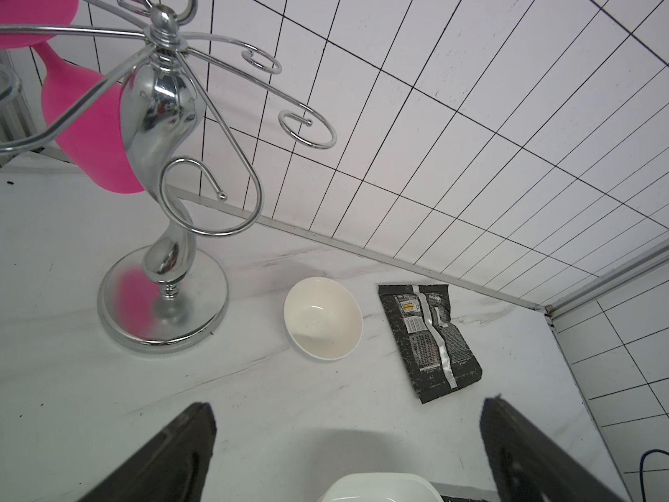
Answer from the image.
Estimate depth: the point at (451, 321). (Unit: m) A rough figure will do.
0.59 m
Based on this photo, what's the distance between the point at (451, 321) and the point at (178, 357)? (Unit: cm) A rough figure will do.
50 cm
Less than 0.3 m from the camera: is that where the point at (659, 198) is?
No
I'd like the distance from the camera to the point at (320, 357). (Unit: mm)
382 mm
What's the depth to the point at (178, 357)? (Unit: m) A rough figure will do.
0.35 m
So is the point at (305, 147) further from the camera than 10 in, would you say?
Yes
